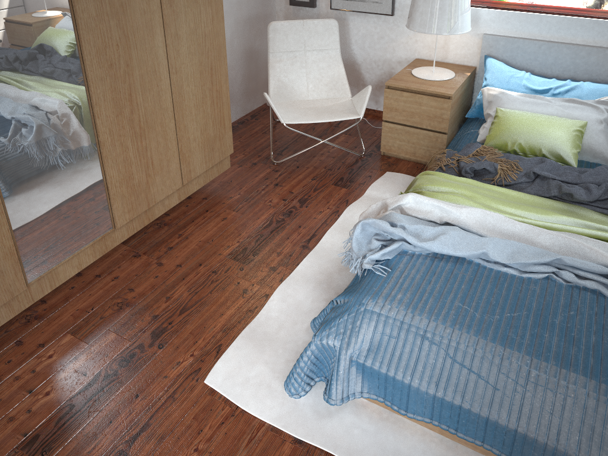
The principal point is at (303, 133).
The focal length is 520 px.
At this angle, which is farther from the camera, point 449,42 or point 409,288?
point 449,42

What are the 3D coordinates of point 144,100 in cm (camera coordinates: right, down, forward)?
(-72, -15, 233)

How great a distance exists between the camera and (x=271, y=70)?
3.59 m

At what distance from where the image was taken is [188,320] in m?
2.14

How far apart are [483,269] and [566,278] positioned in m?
0.28

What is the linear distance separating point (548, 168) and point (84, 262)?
2.15 metres

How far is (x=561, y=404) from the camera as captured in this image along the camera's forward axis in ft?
4.89

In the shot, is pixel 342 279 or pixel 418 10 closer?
pixel 342 279

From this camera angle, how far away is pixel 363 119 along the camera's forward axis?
403 centimetres

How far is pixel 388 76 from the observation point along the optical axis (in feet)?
12.9

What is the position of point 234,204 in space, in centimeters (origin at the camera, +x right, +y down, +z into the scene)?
(-39, 40, 294)

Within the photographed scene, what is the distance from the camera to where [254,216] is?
2833 millimetres

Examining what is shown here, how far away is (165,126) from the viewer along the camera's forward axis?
8.15ft

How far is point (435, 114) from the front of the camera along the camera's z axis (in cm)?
317

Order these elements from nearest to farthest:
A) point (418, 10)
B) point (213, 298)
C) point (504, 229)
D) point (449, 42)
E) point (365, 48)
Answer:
1. point (504, 229)
2. point (213, 298)
3. point (418, 10)
4. point (449, 42)
5. point (365, 48)

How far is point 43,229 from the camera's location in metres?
2.02

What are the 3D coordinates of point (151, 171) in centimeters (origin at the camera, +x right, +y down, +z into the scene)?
(-73, 18, 246)

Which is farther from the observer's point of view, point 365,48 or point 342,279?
point 365,48

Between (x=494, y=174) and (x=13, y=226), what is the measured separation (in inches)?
82.0

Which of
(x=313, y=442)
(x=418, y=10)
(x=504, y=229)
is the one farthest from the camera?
(x=418, y=10)

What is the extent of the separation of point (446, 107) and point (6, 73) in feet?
7.58

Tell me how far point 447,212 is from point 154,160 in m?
1.36

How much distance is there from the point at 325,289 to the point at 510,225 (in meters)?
0.82
